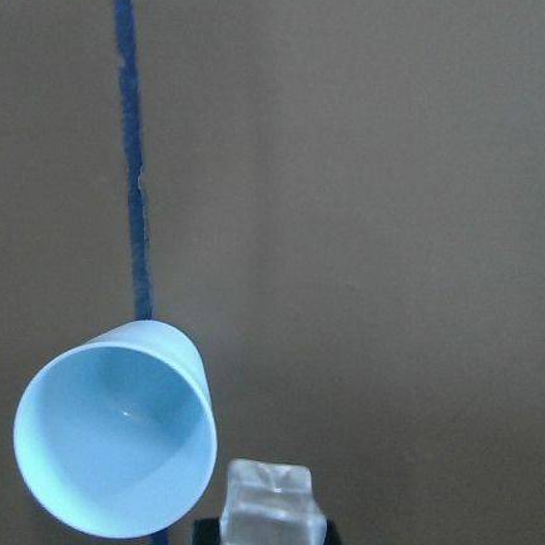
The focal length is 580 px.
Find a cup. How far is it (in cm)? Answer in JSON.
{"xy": [114, 432], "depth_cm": 28.5}
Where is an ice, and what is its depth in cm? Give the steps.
Location: (269, 508)
Opposite edges: (226, 502), (315, 502)
Apparent size = 315 − 226 = 89 px
Actual size ≈ 2.2 cm
Depth = focal length × actual size ÷ apparent size = 580 × 2.2 ÷ 89 = 14.3 cm
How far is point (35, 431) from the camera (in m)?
0.235
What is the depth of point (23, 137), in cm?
29.2
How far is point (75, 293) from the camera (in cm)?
29.8
